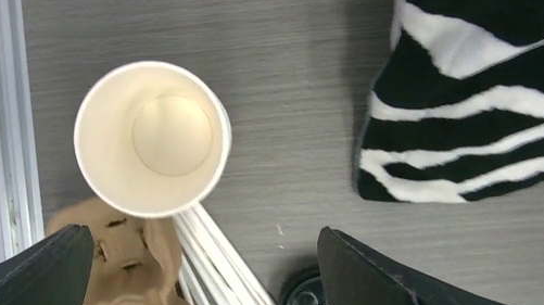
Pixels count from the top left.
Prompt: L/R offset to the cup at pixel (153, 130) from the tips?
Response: Approximately 4.1 centimetres left.

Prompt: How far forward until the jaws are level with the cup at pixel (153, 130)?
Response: 15.6 centimetres.

